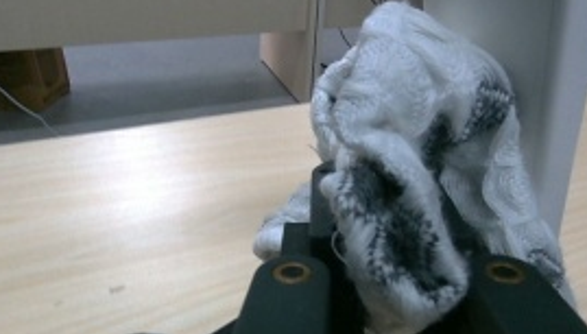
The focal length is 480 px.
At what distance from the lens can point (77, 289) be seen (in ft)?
0.994

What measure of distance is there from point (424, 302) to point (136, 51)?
2496mm

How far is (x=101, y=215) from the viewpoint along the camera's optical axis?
0.362 meters

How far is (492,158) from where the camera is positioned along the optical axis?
0.088m

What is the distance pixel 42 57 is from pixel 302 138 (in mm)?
1626

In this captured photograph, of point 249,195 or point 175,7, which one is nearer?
point 249,195

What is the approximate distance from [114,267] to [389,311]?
28.2 centimetres

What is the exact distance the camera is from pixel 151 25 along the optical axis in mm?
1540

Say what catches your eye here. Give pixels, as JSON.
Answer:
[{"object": "cloth", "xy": [415, 153]}]

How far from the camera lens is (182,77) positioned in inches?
84.36

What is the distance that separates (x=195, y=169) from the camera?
417 millimetres

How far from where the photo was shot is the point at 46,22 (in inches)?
56.48

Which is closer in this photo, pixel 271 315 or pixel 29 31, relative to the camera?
pixel 271 315

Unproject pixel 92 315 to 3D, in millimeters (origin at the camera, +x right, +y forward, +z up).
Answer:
(-117, 287, -87)

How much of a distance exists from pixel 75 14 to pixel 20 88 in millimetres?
481

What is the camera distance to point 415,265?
2.87 inches

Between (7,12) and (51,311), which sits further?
(7,12)

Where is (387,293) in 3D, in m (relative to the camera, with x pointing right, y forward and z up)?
(0.014, 0.070, -0.019)
